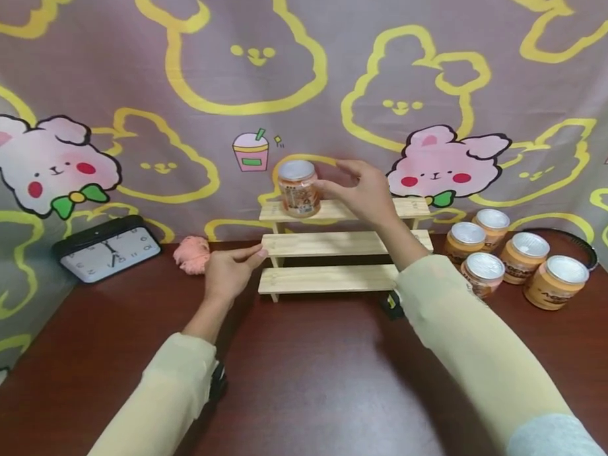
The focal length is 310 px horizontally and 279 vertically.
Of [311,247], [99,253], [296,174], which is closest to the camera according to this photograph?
[296,174]

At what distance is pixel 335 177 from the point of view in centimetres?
52.6

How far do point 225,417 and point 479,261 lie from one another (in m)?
0.446

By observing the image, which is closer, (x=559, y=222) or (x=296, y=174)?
(x=296, y=174)

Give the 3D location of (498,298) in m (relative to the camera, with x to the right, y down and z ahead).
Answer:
(0.356, 0.144, 0.529)

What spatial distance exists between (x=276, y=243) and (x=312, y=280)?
0.322 feet

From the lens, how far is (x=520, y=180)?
0.492 metres

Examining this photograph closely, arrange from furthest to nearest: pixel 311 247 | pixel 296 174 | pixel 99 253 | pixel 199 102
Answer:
pixel 99 253 → pixel 311 247 → pixel 296 174 → pixel 199 102

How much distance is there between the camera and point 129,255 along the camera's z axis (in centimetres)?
66.5

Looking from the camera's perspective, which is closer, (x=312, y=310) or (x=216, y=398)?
(x=216, y=398)

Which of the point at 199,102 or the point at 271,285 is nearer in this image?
the point at 199,102

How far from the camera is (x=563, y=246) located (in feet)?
1.860

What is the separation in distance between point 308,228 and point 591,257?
1.842 ft

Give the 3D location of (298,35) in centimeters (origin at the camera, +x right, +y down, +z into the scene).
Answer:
(-0.6, -24.6, 36.2)

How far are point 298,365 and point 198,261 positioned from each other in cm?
28.7

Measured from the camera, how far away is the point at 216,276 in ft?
1.551

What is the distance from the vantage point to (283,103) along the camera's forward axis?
44.3 cm

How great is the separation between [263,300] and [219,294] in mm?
130

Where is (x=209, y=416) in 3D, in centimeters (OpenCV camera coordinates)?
(-12.8, 28.5, 44.6)

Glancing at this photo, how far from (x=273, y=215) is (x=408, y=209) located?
0.788 feet

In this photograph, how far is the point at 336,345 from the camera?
485 mm

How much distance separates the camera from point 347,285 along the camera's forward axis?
1.759 ft

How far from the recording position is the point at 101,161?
21.66 inches
